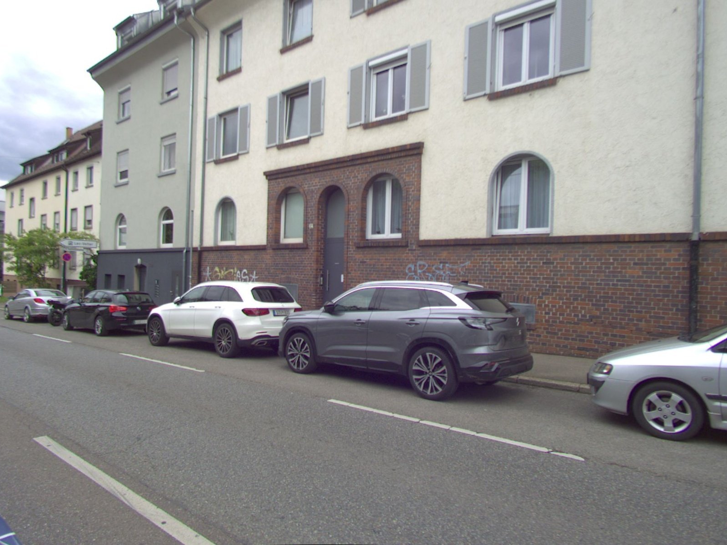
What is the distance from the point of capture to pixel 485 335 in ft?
19.6

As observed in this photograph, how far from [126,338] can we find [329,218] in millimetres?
7045

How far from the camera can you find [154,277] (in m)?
19.3

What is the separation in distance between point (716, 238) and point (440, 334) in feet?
17.5

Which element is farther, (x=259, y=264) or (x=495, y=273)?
(x=259, y=264)

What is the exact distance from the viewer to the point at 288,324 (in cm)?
805

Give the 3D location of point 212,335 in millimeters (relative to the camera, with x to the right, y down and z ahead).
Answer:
(-3318, 1356, 9719)

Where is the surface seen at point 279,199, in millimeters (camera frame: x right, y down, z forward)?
(-2749, -2323, 14550)

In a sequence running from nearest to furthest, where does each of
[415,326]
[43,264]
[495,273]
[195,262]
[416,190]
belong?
[415,326]
[495,273]
[416,190]
[195,262]
[43,264]

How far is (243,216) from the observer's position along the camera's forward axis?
616 inches

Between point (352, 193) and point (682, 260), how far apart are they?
758 cm

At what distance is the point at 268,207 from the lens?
1476 centimetres

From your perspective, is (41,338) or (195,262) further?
(195,262)

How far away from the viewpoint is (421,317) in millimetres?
6423

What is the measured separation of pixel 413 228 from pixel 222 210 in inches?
342

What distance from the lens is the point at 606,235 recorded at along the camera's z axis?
29.1 ft

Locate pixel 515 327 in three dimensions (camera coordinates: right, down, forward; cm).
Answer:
(203, 71, 625)

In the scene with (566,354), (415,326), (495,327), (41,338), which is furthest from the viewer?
(41,338)

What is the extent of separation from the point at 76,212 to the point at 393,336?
34409 millimetres

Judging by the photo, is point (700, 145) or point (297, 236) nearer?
point (700, 145)

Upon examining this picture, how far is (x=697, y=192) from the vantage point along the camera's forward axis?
8227mm

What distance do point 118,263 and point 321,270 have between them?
13298 mm

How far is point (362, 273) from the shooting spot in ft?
40.9
